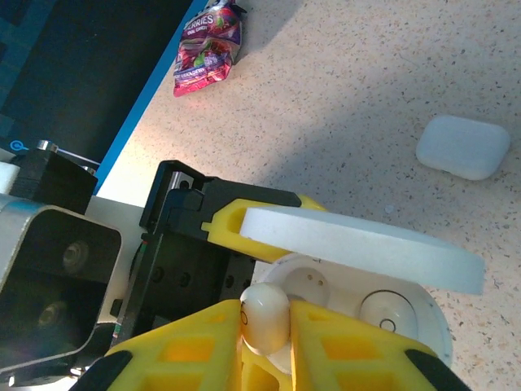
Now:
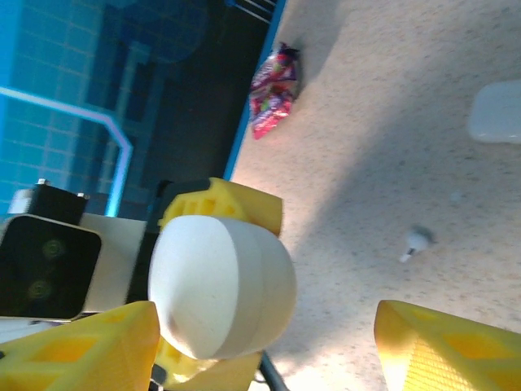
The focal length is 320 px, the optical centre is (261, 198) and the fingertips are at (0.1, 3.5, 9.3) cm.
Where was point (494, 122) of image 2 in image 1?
[442, 151]
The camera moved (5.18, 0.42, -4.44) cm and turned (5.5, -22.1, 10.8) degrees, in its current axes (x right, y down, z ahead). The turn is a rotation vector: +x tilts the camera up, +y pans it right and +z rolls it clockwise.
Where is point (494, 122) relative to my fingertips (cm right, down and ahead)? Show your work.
In image 1: (442, 151)
Lens distortion: small
With the camera's turn undone = (442, 151) rotated by (-5.5, 22.1, -10.8) degrees = (641, 111)
Disparity in x = 641 - 494 = 147 px
Pixels from centre = 641 - 261 = 380 px
Depth = (focal length * move right - pixels from centre * move ahead) / disparity = (320 * 5.18 - 380 * (-4.44)) / 147 = (1657.6 - (-1687.2)) / 147 = 3344.8 / 147 = 22.8 cm
Right of the camera ≈ 16.8 cm
Down from the camera ≈ -5.5 cm
Offset = (right, down, depth) - fingertips = (16.8, -5.5, 22.8) - (0.1, 3.5, 9.3) = (16.7, -9.0, 13.5) cm
Between the fingers? no
